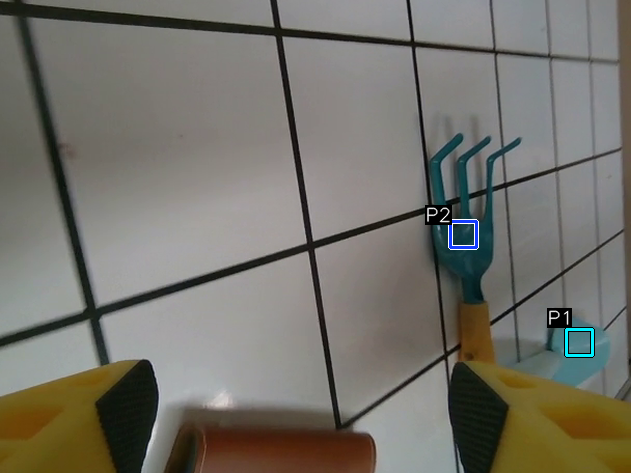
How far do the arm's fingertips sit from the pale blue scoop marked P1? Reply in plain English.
Distance is 38.9 centimetres.
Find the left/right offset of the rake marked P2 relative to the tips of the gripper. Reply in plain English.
It's 10.6 centimetres right.
